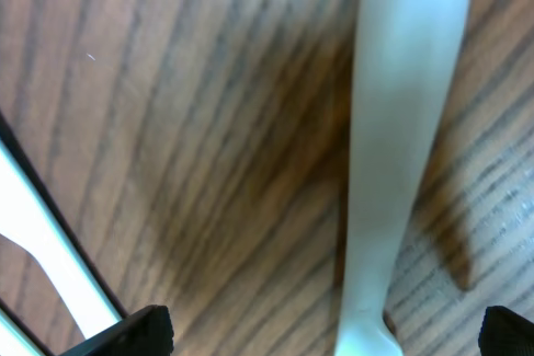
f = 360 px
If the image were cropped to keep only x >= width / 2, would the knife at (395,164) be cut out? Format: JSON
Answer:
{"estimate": "no"}
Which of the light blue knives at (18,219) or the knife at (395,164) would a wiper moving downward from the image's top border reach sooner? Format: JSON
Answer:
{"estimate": "the knife"}
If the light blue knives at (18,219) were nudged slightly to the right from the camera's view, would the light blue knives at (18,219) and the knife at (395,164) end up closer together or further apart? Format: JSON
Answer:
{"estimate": "closer together"}
